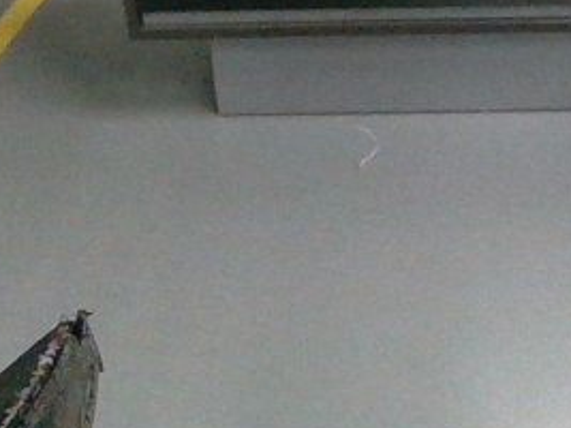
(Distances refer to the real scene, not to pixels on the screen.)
The direct distance between the spot at (58, 296) and the spot at (174, 86) works out to 47.9 cm.
The spot at (174, 86) lies at roughly 137.2 cm from the camera.
The depth of the spot at (328, 172) is 116.1 cm.
A straight line from the spot at (287, 5) to the spot at (63, 407) would be 105.3 cm long.
The direct distance between the spot at (182, 5) and the spot at (328, 172) works out to 29.2 cm.
Along the camera's viewing axis, the spot at (58, 296) is 100.2 cm out.
